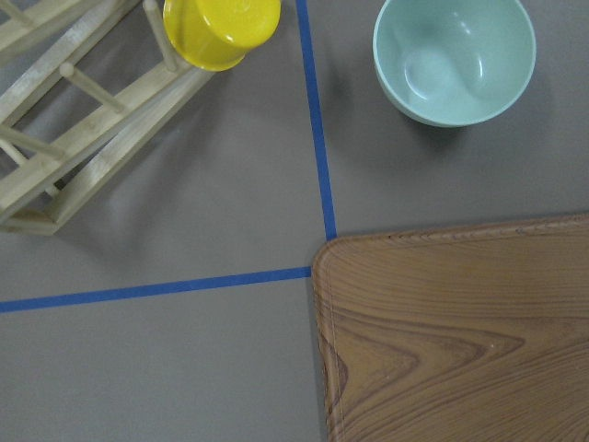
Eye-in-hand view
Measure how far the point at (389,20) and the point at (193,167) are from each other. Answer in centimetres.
21.7

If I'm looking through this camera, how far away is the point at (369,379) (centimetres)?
37.9

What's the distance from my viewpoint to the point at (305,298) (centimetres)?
39.2

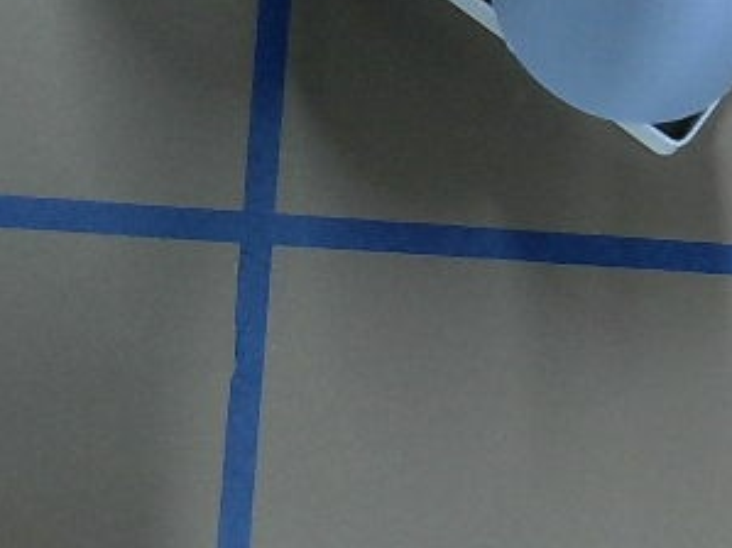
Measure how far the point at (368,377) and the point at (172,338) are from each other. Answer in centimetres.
6.2

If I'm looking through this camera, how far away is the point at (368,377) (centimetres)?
35.3

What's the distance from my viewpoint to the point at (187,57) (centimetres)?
36.2

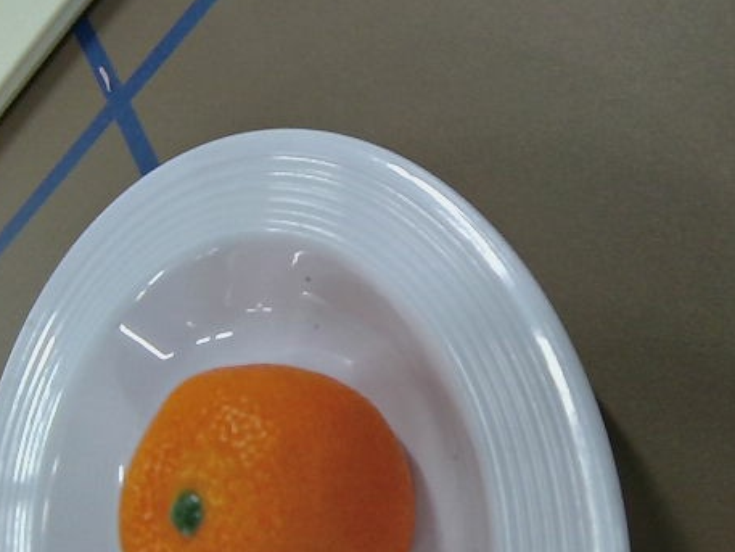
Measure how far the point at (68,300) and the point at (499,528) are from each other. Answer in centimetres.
16.5

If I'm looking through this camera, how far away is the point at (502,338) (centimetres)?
16.7

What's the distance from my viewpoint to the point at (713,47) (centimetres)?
18.6

